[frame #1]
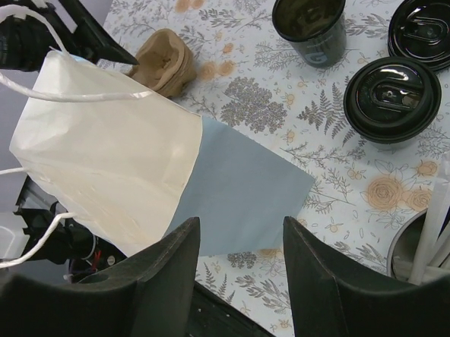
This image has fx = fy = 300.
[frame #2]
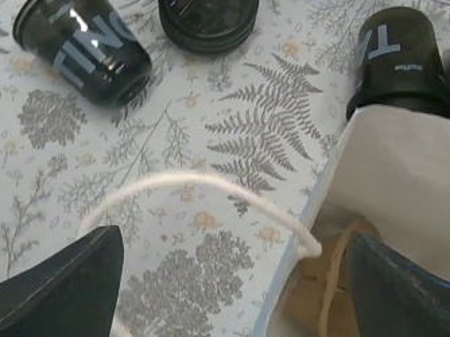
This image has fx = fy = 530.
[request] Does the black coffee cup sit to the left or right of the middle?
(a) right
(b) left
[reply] (b)
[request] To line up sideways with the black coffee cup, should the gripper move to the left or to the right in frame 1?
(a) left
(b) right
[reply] (b)
